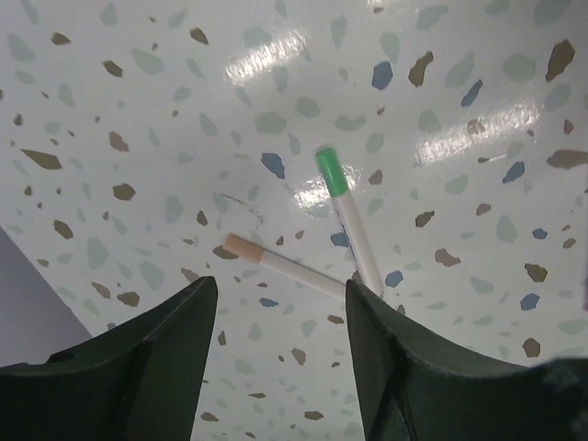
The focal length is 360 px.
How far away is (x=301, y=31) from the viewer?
0.209m

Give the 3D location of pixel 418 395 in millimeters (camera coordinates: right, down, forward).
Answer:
(20, 29, 61)

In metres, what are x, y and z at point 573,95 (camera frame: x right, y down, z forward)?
(0.156, -0.073, 0.201)

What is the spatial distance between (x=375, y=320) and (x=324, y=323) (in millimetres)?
215

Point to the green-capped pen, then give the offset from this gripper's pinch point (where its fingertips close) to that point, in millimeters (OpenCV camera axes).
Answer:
(349, 226), offset (44, -22, 108)

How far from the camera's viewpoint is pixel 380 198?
0.246 metres

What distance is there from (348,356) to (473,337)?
0.340 ft

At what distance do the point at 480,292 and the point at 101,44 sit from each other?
31.4cm

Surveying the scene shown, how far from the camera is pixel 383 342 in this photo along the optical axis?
0.083 metres

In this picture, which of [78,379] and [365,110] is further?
[365,110]

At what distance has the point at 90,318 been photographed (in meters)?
0.346

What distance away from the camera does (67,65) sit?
9.44 inches

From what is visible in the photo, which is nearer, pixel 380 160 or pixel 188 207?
pixel 380 160

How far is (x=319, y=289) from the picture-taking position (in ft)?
0.941

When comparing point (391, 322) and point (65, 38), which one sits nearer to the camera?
point (391, 322)

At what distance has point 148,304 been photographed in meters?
0.325

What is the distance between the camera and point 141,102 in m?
0.243

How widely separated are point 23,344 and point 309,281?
27.4cm
